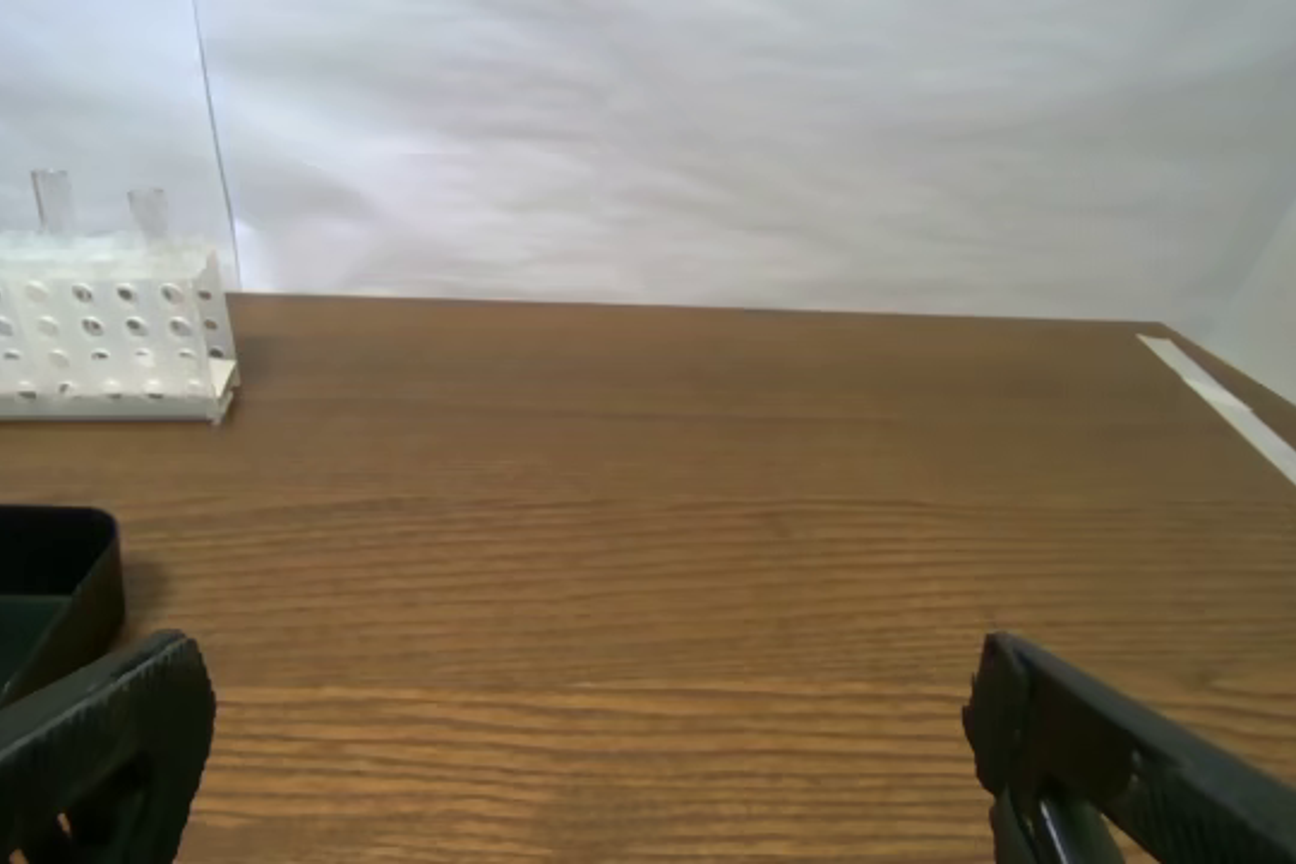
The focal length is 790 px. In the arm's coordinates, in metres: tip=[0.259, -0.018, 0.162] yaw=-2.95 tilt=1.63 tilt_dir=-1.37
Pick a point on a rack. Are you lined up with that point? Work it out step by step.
Rack: pixel (42, 342)
Spot straight below the gripper: below the picture
Error right in the picture: about -0.305 m
Error up in the picture: about 0.292 m
Picture right, in the arm's axes = (cos(yaw), sin(yaw)) = (cos(-2.95), sin(-2.95)) = (-0.982, -0.190)
Picture up, in the arm's axes = (-sin(yaw), cos(yaw)) = (0.190, -0.982)
Move = error right * picture right + error up * picture up = -0.305 * (-0.982, -0.190) + 0.292 * (0.190, -0.982) = (0.355, -0.229) m
Goal = tip + move = (0.259, -0.018) + (0.355, -0.229) = (0.614, -0.247) m
Length of the move = sqrt(0.355^2 + (-0.229)^2) = 0.422 m
Lined up (within 0.02 m)? 0.422 >= 0.02, so no
